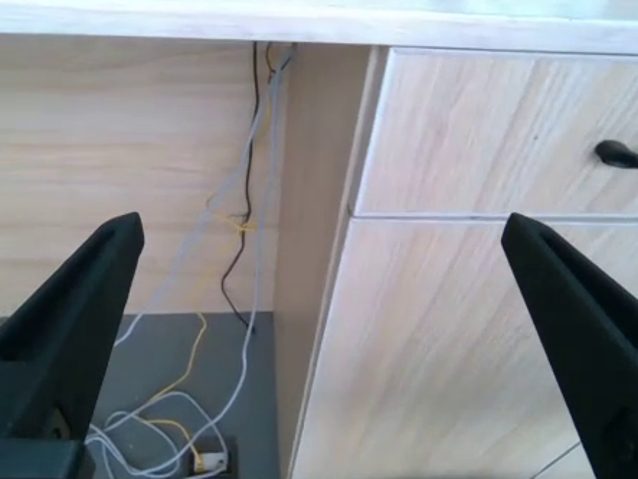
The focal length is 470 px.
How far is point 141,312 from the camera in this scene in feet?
3.981

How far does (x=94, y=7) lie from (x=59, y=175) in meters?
0.789

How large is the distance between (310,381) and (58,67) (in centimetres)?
64.4

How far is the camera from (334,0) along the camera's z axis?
253 mm

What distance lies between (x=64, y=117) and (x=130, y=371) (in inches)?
23.54

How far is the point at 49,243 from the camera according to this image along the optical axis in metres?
1.025

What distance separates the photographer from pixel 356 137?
0.979 ft

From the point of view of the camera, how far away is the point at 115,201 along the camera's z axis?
961 mm

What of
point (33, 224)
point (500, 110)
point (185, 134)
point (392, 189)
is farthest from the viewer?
point (33, 224)

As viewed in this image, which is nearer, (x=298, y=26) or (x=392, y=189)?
(x=298, y=26)

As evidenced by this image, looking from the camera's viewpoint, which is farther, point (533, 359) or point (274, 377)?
point (274, 377)

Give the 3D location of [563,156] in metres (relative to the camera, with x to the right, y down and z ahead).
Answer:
(0.156, -0.053, 0.320)

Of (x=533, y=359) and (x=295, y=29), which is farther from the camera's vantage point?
(x=533, y=359)

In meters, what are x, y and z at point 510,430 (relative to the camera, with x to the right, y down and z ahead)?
(0.257, 0.258, 0.663)

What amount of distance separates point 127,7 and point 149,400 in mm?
1017

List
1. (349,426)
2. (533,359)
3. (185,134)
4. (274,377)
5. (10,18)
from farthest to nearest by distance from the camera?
(274,377) > (185,134) > (349,426) > (533,359) > (10,18)

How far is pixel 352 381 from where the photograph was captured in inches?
20.66

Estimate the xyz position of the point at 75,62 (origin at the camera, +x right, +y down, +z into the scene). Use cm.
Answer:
(-39.2, -28.4, 76.3)

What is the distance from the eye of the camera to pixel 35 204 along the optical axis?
95.1 cm

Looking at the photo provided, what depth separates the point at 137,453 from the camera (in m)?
1.003

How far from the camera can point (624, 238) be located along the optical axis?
387 mm

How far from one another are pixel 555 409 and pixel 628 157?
1.386ft

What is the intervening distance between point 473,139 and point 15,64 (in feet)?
2.520
